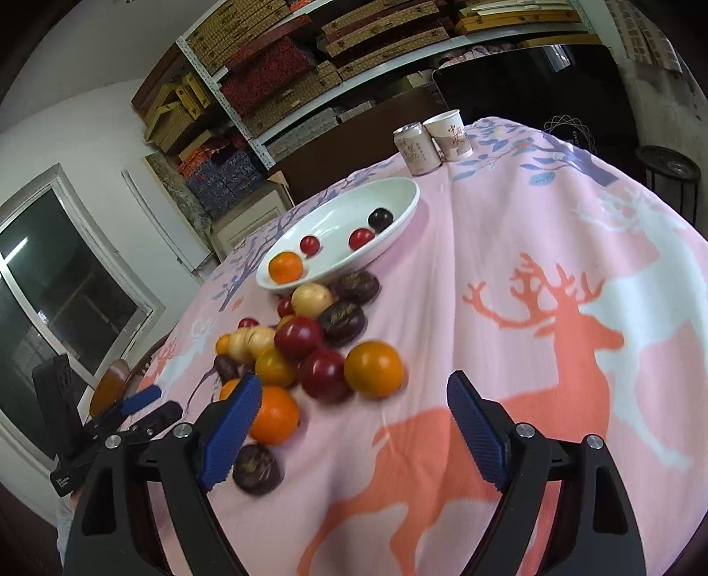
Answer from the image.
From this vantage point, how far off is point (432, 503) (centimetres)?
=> 10.4 cm
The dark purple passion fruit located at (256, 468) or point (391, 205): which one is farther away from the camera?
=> point (391, 205)
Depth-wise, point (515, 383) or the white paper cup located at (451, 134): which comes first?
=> point (515, 383)
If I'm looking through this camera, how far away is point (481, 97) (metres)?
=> 0.769 m
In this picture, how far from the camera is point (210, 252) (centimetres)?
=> 157.3 cm
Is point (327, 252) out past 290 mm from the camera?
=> yes
